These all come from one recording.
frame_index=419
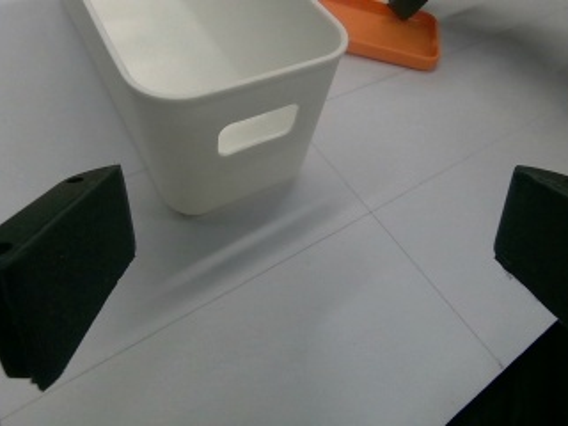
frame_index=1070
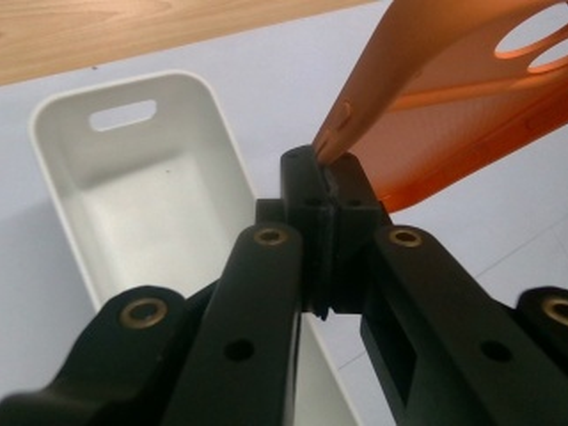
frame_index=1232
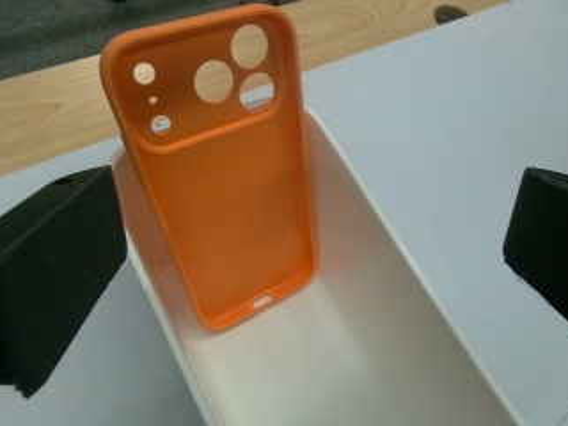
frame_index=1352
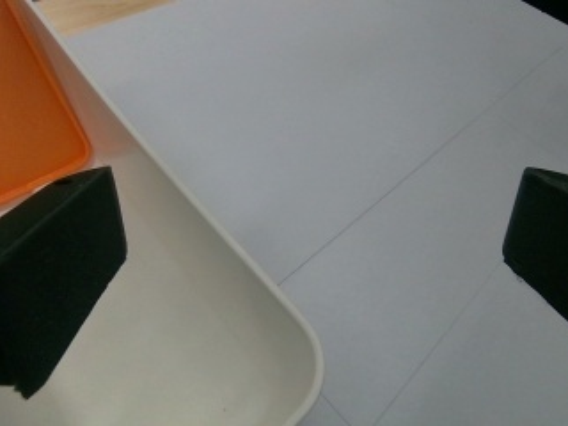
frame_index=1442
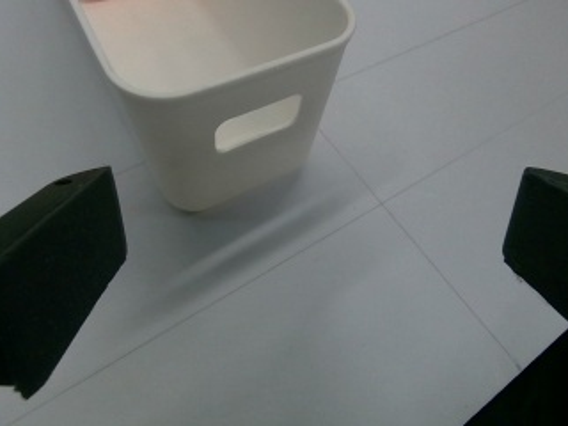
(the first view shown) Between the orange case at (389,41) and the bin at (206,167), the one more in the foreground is the bin.
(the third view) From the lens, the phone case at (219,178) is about 17 centimeters away.
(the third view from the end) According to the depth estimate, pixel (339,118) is 30 centimeters from the camera.
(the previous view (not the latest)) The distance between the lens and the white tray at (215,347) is 21 centimeters.
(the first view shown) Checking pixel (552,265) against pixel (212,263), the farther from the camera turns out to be pixel (212,263).
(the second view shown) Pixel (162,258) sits 28 centimeters from the camera.
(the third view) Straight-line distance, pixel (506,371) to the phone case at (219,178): 21 centimeters.
